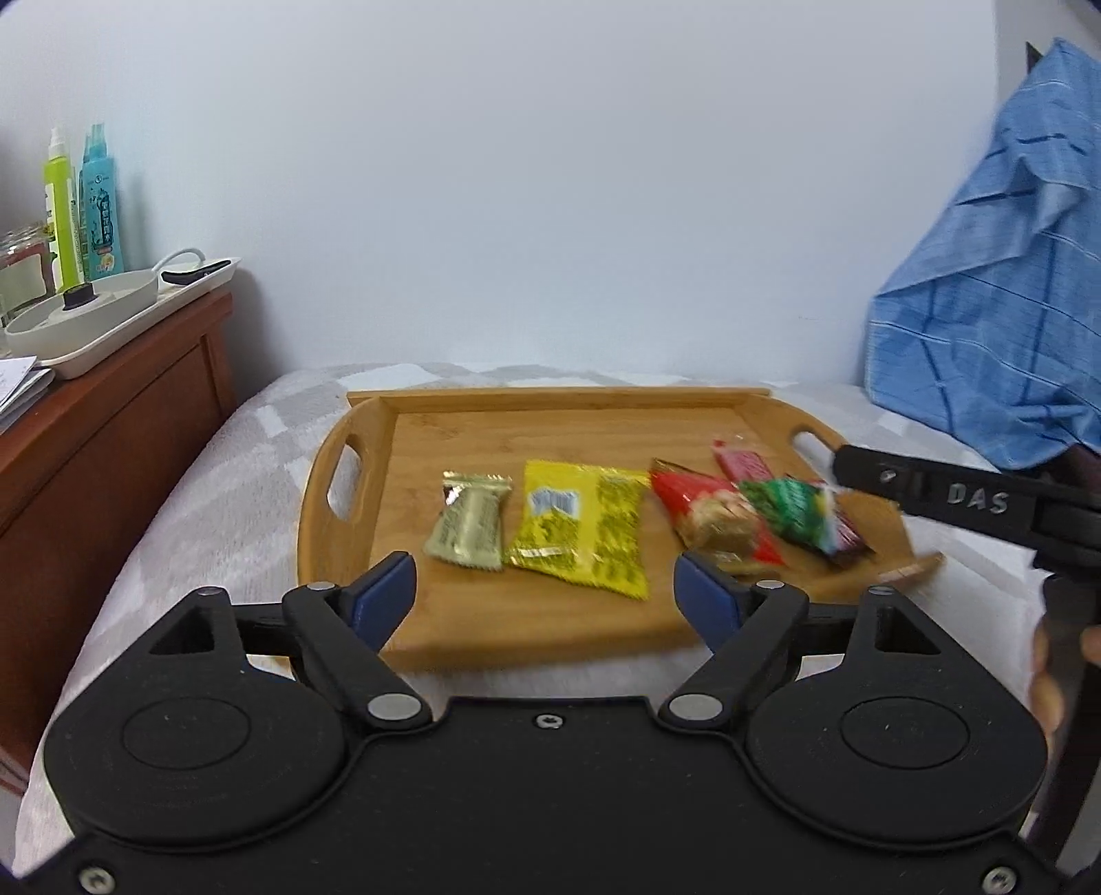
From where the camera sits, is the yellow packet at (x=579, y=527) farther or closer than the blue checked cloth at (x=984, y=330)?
Closer.
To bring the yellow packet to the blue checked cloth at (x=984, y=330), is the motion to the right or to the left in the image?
Right.
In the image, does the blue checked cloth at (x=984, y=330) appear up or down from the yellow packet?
Up.
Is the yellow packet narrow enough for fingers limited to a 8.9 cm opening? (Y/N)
Y.
